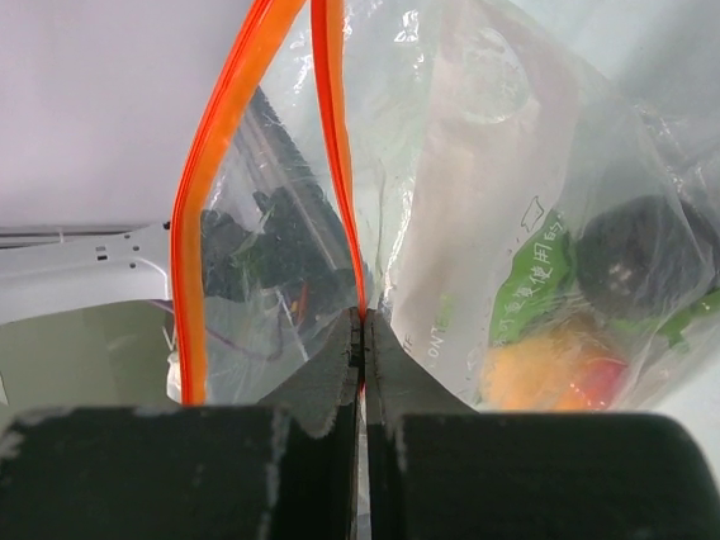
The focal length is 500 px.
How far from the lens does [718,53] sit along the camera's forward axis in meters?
0.239

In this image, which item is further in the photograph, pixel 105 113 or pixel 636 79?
pixel 105 113

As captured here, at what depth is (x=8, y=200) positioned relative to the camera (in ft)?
2.279

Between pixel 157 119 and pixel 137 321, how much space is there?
1.303 m

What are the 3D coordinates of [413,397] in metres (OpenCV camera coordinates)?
(0.009, 0.021, 0.083)

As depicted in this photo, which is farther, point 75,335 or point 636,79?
point 75,335

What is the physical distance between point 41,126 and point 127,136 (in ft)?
0.346

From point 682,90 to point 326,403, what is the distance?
27.2 cm

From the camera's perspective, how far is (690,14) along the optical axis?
0.814ft

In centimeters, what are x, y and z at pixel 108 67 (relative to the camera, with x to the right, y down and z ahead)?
(-31.8, -25.6, 62.2)

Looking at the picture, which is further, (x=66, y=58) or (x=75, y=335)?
(x=75, y=335)

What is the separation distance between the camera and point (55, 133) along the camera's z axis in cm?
65.7

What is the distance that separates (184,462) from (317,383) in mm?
57

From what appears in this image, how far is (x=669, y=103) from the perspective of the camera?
0.258 meters

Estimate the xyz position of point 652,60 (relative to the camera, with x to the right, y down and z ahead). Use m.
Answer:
(0.161, -0.115, 0.264)

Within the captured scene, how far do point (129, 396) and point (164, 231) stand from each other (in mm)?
1567

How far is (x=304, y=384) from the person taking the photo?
0.090 meters

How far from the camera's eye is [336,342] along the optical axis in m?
0.115

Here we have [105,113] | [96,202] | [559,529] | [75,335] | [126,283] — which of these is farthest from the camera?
[75,335]

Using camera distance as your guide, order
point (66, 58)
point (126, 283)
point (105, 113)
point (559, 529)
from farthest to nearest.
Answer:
point (105, 113)
point (66, 58)
point (126, 283)
point (559, 529)

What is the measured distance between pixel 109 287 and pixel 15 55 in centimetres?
33.3

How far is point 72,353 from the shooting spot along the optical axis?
1701 mm

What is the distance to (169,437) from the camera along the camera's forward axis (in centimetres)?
3.5
